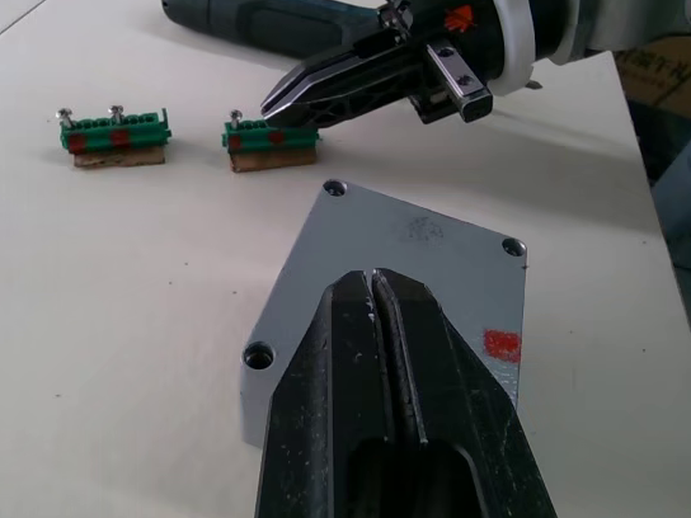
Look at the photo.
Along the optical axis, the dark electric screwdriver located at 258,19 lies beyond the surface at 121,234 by 70 millimetres.
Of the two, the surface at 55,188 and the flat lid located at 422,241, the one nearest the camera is the flat lid located at 422,241.
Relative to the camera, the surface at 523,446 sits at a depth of 62 millimetres.
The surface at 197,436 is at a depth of 168 millimetres.
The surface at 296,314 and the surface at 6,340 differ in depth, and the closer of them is the surface at 296,314.
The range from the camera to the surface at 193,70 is 285 millimetres.
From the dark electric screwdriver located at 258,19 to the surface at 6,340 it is 211 millimetres.
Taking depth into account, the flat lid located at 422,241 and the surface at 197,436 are 100 millimetres apart.
